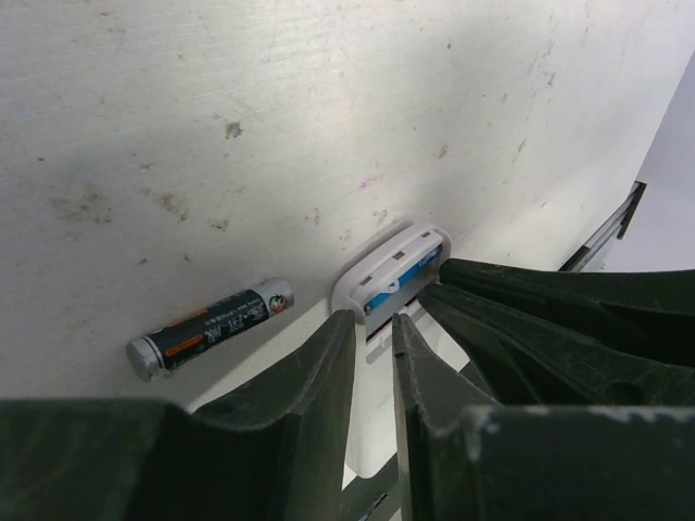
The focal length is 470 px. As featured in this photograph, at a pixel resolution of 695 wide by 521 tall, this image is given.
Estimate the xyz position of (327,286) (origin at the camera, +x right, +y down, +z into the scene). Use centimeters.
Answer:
(-0.6, 0.9, 15.9)

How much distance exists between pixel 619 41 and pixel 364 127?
232mm

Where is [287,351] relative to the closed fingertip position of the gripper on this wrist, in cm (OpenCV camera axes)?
(-2.8, 1.1, 0.9)

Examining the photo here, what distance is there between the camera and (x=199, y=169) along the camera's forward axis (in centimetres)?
10.2

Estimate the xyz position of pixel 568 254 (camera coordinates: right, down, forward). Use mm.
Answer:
(223, -6, 455)

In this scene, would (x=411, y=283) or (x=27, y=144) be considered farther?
(x=411, y=283)

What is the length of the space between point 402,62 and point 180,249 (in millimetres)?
80

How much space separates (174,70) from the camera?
3.49 inches

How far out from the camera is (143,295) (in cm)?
10.7

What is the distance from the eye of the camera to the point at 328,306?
6.49 inches

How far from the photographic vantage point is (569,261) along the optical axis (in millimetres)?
482

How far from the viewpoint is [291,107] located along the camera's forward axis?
11.3cm

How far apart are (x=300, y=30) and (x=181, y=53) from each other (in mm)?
29

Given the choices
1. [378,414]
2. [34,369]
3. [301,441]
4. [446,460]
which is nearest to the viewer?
[446,460]

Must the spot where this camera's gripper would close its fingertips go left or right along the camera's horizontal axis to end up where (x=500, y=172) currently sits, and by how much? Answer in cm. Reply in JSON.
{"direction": "right", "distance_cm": 6.7}

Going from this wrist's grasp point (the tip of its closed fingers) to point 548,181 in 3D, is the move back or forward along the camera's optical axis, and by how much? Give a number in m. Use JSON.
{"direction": "forward", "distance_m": 0.144}

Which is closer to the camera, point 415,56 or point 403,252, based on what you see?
point 415,56

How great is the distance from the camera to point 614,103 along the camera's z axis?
32.4 cm

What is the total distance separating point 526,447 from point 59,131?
0.084 metres

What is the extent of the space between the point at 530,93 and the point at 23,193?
0.199 m

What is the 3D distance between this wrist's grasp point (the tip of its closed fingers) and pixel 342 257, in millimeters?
24

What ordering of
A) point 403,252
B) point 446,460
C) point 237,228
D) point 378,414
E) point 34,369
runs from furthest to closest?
1. point 378,414
2. point 403,252
3. point 237,228
4. point 34,369
5. point 446,460

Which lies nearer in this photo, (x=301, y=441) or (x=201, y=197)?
(x=301, y=441)

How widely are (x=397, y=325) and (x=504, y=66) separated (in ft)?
0.386

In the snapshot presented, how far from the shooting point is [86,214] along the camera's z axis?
0.089 meters

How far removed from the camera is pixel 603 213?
1.640 feet

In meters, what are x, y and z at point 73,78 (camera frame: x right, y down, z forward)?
(-0.043, -0.029, 0.078)
